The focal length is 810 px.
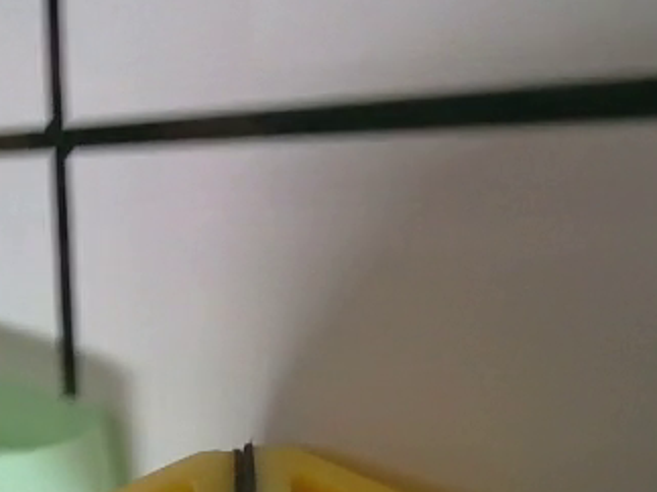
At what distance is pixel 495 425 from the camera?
0.270 feet

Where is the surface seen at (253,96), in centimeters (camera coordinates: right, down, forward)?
(-0.9, -1.8, 9.3)

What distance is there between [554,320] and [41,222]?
0.075 m

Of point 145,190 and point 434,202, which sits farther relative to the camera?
point 145,190

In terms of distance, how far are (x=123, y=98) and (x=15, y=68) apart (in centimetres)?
2.4

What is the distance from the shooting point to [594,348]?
7.7 cm

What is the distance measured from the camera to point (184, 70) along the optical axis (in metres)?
0.099

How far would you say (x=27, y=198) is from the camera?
11.7cm

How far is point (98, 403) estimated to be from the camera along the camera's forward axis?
0.371ft

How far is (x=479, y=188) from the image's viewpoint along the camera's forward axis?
0.080 meters

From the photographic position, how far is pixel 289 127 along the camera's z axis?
91mm

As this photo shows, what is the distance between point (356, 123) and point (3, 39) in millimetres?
64

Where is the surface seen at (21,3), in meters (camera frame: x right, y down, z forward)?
(-0.046, -0.036, 0.114)

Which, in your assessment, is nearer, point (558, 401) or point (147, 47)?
point (558, 401)

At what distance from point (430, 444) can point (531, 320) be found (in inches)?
0.69

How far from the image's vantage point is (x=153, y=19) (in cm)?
10.0

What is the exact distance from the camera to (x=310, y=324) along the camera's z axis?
0.093 meters

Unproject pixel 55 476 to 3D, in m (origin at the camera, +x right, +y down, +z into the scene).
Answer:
(-0.039, 0.033, 0.114)

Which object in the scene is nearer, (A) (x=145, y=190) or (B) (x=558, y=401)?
(B) (x=558, y=401)

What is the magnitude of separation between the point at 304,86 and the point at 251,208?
0.016m

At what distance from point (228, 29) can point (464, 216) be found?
1.43 inches
